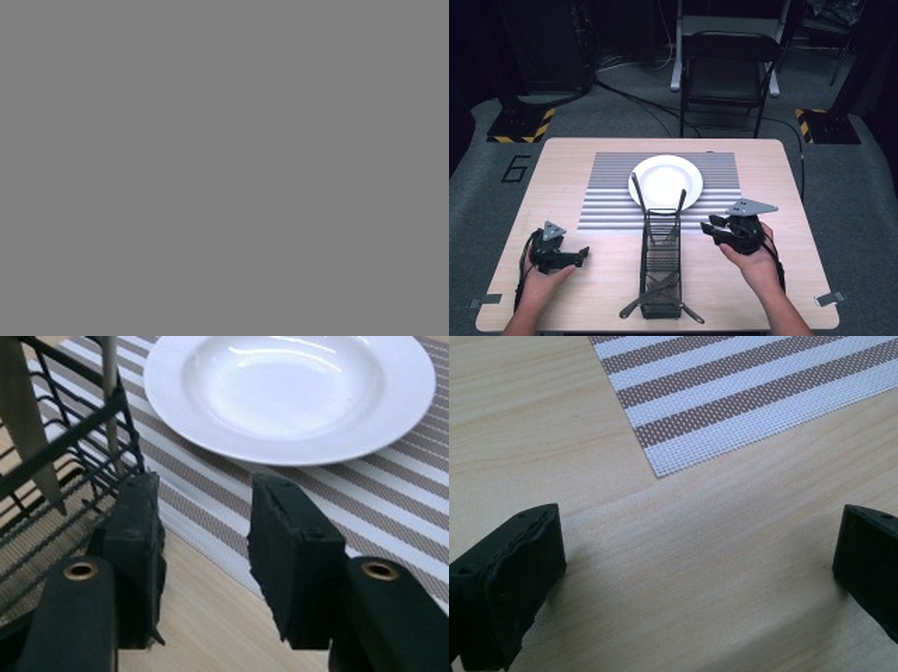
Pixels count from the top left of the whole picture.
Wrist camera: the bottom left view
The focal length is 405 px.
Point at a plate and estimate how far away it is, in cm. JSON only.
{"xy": [288, 376], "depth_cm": 33.8}
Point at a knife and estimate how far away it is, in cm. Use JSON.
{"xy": [14, 376], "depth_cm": 19.0}
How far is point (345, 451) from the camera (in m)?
0.242
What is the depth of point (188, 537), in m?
0.256
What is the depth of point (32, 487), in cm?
29.8
